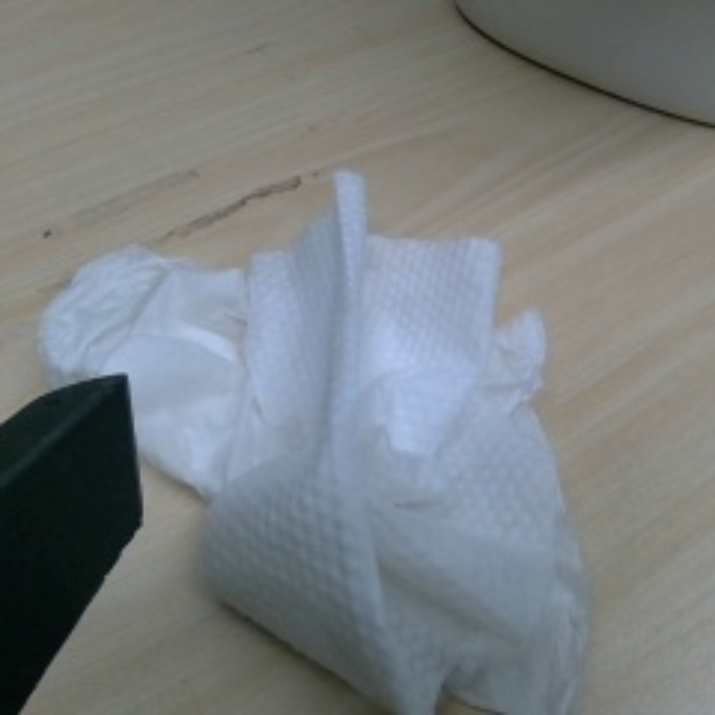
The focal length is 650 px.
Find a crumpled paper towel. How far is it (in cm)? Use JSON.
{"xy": [388, 478], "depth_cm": 14.1}
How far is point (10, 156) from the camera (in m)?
0.237
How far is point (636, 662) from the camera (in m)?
0.146
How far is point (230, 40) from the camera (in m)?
0.277
